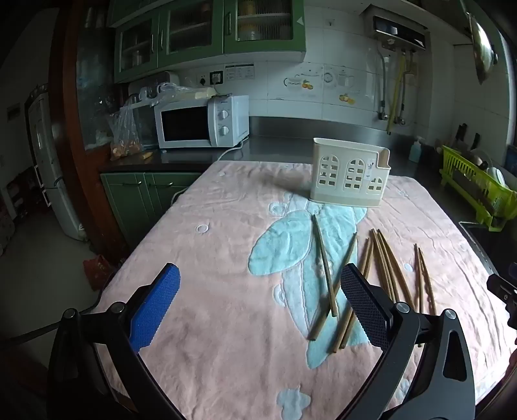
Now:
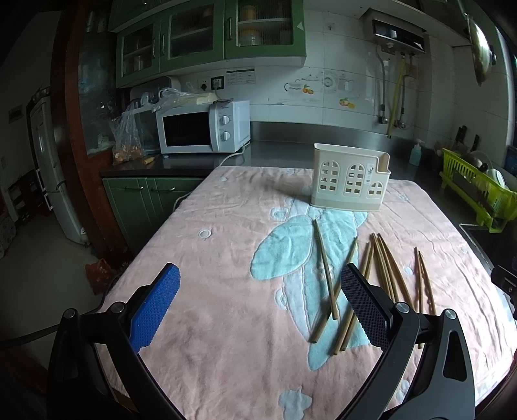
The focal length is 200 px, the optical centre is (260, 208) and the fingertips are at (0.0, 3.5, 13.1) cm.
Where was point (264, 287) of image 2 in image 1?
[262, 283]
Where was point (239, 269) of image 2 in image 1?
[236, 265]
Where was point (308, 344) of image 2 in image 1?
[307, 341]
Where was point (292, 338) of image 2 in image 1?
[291, 336]
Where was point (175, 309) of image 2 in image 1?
[173, 307]
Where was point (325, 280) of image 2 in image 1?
[324, 276]
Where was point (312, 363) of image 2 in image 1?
[311, 361]
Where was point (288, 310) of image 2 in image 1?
[286, 307]
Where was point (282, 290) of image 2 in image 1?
[280, 286]
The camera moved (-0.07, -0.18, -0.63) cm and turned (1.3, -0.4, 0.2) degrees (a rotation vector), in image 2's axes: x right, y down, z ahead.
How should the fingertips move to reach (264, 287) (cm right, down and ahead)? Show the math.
Same point in image 1: (262, 283)
Lens distortion: small
With the camera's turn undone = (262, 283) rotated by (-1.3, 0.4, -0.2) degrees = (264, 288)
Disparity in y = 288 - 287 = 1 px, too small to triangulate
Depth ≈ 28.3 cm
Right of the camera ≈ 0.6 cm
Down from the camera ≈ 11.7 cm
Offset = (right, down, depth) - fingertips = (0.6, 11.7, 28.3) - (0.0, 3.5, 13.1) = (0.6, 8.2, 15.2) cm
If I closed now, would that point be between the fingertips? no
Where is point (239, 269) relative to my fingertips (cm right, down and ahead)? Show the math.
Same point in image 1: (236, 265)
Lens distortion: small
With the camera's turn undone = (236, 265) rotated by (-1.3, 0.4, -0.2) degrees = (237, 270)
Disparity in x = 237 - 239 = -2 px, too small to triangulate
Depth ≈ 31.3 cm
Right of the camera ≈ -3.5 cm
Down from the camera ≈ 9.9 cm
Offset = (right, down, depth) - fingertips = (-3.5, 9.9, 31.3) - (0.0, 3.5, 13.1) = (-3.5, 6.4, 18.2) cm
If I closed now, would that point be between the fingertips? no
